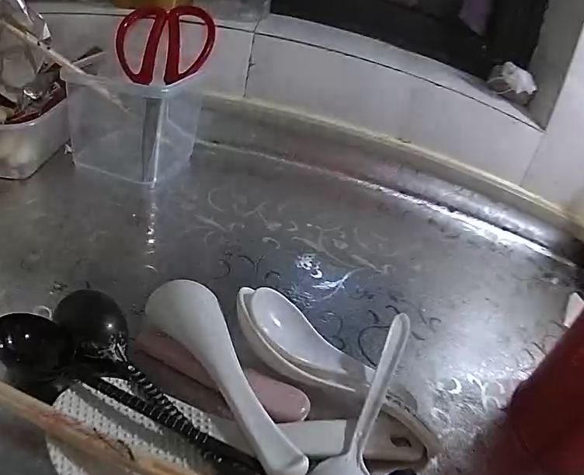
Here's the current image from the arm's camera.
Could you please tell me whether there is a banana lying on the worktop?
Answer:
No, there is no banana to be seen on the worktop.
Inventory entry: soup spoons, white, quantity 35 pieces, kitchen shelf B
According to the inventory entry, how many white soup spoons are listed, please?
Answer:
35 pieces
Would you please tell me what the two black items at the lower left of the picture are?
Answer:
They are black ladles or large spoons.
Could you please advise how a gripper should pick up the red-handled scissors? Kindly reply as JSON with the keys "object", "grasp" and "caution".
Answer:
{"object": "red-handled scissors", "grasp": "close the gripper on the handles and lift straight up", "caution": "keep the blades pointing down and avoid tipping the container"}
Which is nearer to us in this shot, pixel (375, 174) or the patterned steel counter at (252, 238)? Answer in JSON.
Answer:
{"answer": "patterned steel counter at (252, 238)"}
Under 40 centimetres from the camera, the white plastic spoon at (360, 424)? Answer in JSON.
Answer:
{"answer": true}
